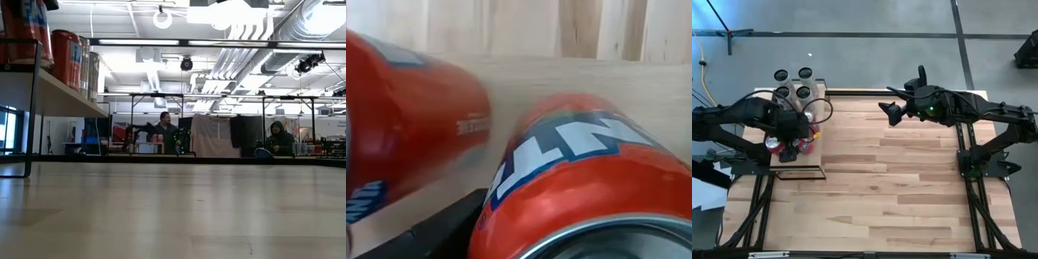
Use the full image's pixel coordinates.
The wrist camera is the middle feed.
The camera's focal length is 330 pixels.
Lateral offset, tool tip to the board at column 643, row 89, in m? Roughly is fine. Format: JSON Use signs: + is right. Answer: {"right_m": 0.04}
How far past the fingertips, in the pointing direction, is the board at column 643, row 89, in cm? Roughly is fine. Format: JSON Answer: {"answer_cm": 10}
